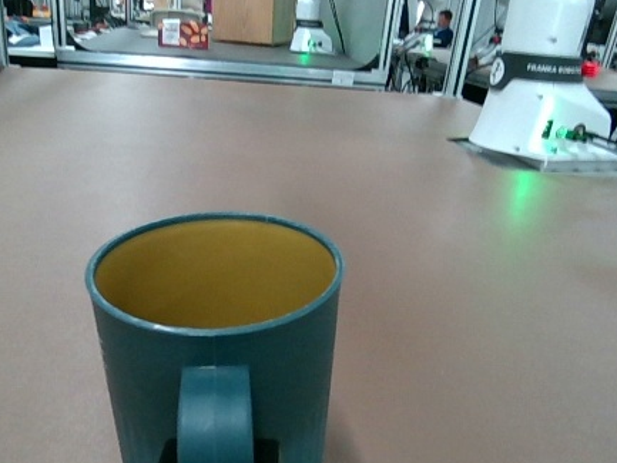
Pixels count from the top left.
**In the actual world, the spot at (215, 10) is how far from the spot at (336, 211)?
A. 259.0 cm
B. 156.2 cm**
A

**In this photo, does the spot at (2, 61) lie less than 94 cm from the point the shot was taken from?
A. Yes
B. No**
B

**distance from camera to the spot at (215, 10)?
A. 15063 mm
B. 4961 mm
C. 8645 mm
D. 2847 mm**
D

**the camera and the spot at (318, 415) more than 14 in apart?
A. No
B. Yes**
A

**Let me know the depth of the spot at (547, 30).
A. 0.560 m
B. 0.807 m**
B

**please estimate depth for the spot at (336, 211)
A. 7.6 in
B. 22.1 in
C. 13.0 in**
B

